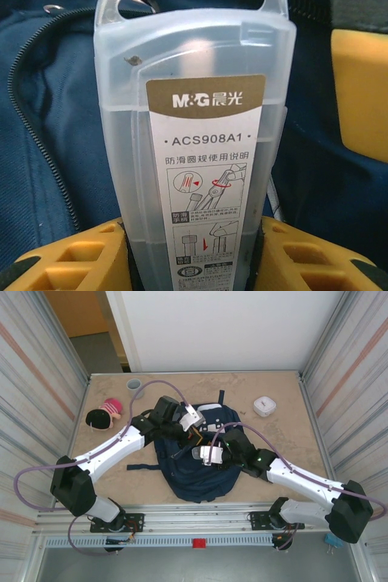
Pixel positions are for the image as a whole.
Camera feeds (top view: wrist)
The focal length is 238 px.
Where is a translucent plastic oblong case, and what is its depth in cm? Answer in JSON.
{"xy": [194, 121], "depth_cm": 6.0}
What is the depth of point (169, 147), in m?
0.063
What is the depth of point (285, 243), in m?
0.071
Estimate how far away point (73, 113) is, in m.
0.169
